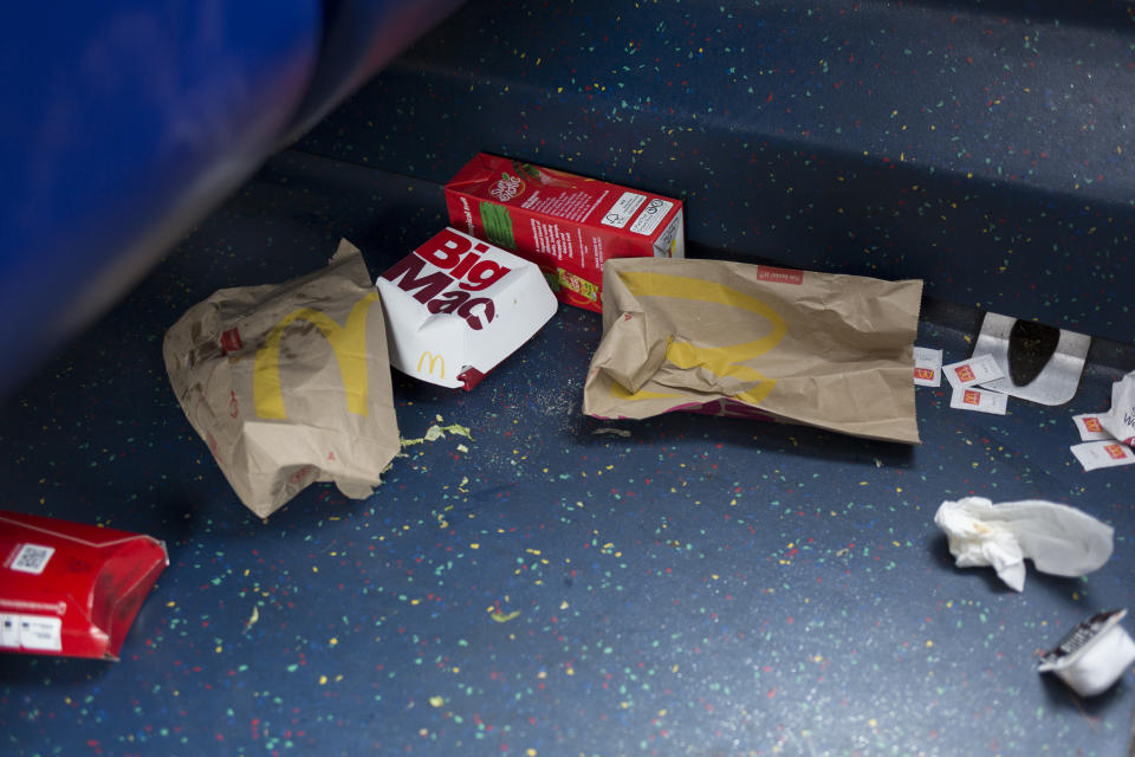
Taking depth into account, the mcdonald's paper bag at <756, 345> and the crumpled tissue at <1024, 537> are 240 mm apart.
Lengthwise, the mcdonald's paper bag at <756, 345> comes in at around 228 mm.
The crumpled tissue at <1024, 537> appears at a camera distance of 892 mm.
